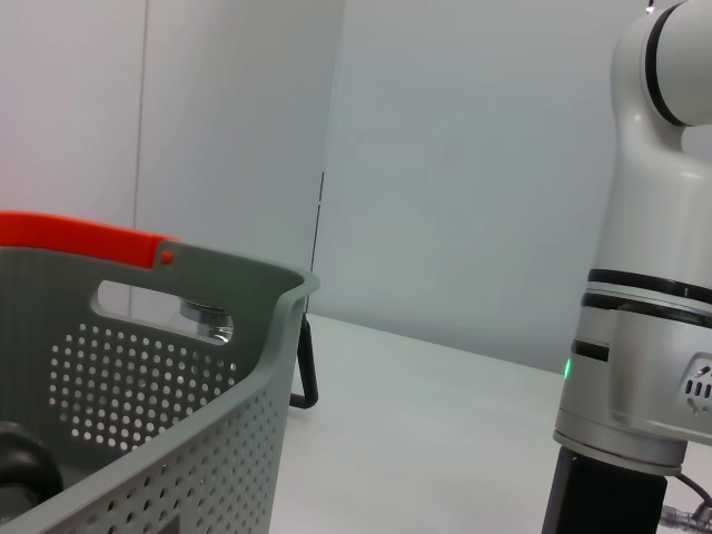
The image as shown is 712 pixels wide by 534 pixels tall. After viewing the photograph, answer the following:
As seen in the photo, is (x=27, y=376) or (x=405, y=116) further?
(x=405, y=116)

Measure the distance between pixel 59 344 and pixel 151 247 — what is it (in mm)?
103

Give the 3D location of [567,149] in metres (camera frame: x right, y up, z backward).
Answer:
(0.284, 0.158, -0.883)

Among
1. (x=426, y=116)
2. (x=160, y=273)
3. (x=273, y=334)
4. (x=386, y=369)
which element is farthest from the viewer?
(x=426, y=116)

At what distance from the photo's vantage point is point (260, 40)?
0.774m

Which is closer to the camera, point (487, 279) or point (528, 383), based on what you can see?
point (528, 383)

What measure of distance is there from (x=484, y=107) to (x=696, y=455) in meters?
0.488

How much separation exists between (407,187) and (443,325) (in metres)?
0.203

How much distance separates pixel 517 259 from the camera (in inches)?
36.40

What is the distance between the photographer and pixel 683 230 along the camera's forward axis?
36.0 cm

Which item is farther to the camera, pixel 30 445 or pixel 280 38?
pixel 280 38

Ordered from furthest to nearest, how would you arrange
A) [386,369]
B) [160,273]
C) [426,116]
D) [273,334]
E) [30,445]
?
[426,116], [386,369], [160,273], [30,445], [273,334]

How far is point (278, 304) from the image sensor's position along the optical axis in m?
0.346

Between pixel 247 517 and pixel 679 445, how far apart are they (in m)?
0.231

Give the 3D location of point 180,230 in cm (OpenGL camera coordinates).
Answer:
(-17.5, 4.3, -70.9)

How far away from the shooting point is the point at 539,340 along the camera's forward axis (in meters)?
0.935

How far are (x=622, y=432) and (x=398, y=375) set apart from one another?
17.64 inches

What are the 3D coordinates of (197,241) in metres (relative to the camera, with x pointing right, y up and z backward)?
(-0.165, 0.033, -0.740)

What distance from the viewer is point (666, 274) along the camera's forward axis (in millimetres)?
358

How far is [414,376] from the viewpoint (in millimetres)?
800

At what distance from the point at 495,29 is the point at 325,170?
0.971 ft

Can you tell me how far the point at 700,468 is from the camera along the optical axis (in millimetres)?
662

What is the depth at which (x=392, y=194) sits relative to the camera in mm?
960
